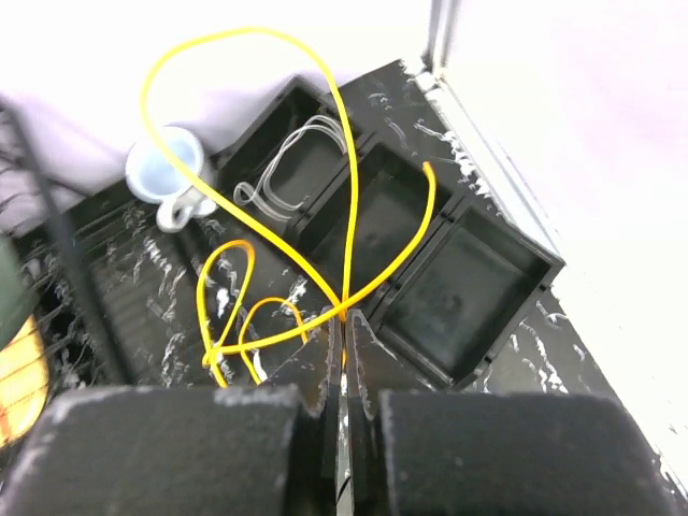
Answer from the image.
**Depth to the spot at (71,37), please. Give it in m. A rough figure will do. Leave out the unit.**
0.34

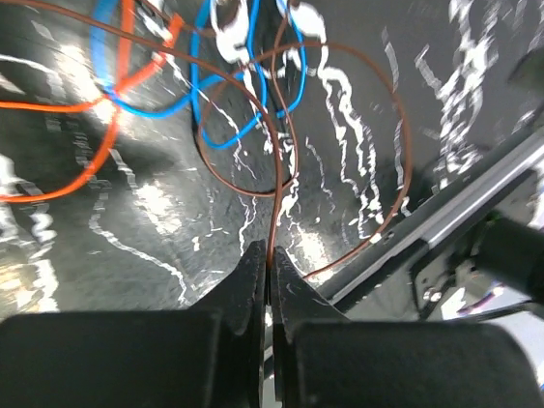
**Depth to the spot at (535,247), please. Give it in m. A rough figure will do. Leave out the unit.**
0.32

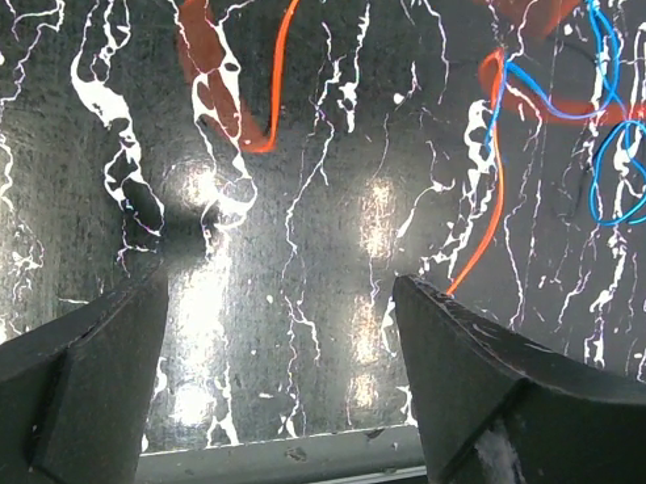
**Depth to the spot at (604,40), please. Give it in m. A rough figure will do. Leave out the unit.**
0.35

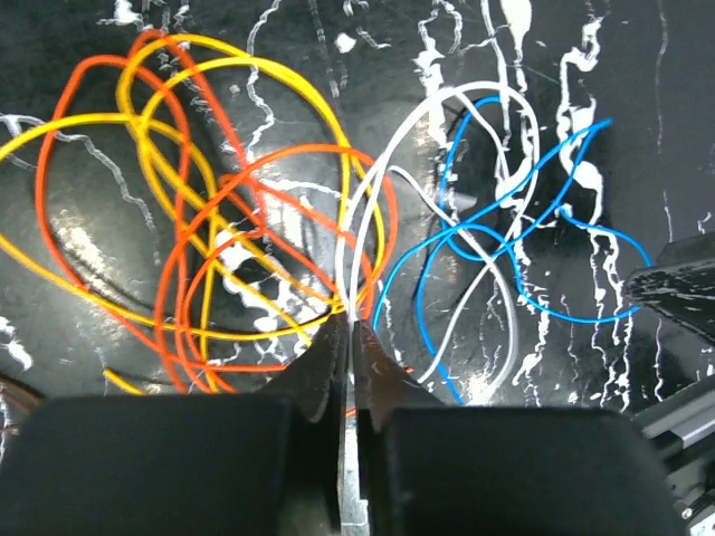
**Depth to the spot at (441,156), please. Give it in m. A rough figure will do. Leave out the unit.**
0.19

